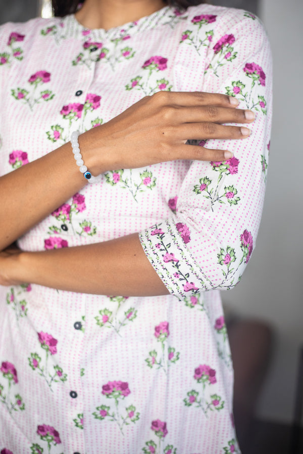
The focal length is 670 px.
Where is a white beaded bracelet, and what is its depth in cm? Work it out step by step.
Location: (80, 159)
Edge pixels: (71, 133), (92, 182)
Size in the image = √((92 - 71)² + (182 - 133)²) = 53 px
True size ≈ 5.4 cm
Depth = focal length · true size / size in the image = 670 · 5.4 / 53 = 68.3 cm
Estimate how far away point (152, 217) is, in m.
0.703
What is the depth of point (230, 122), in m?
0.661
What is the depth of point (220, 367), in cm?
76.0
